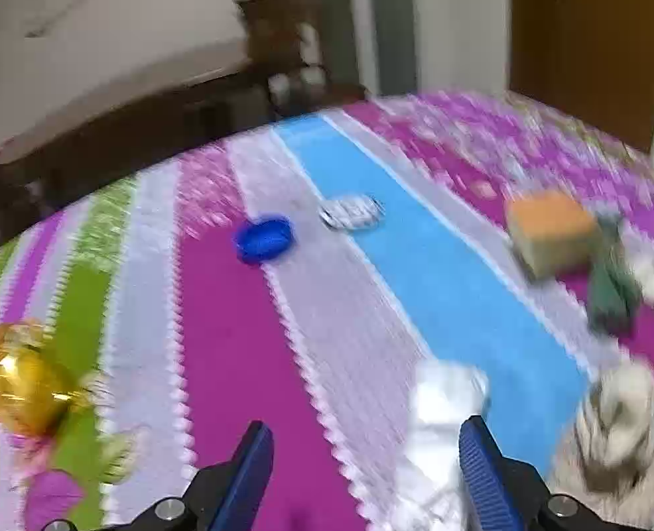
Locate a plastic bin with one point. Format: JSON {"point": null}
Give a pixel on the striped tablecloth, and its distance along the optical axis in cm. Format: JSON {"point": [245, 357], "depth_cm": 21.1}
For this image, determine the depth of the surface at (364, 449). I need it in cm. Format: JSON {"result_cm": 15.9}
